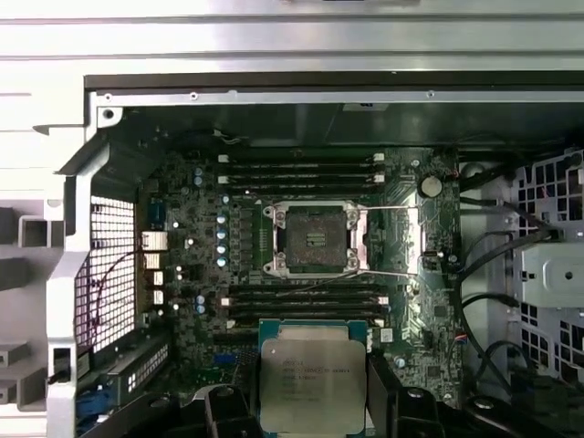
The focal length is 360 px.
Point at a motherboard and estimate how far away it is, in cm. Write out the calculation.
Location: (285, 233)
Edge pixels: (144, 271), (442, 277)
Size in the image = sqrt((442 - 144)**2 + (277 - 271)**2) = 298 px
Real size ~ 28.5 cm
Depth = focal length * real size / size in the image = 360 * 28.5 / 298 = 34.4 cm
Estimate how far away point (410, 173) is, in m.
0.357
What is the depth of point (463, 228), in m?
0.370
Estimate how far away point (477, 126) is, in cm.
28.7
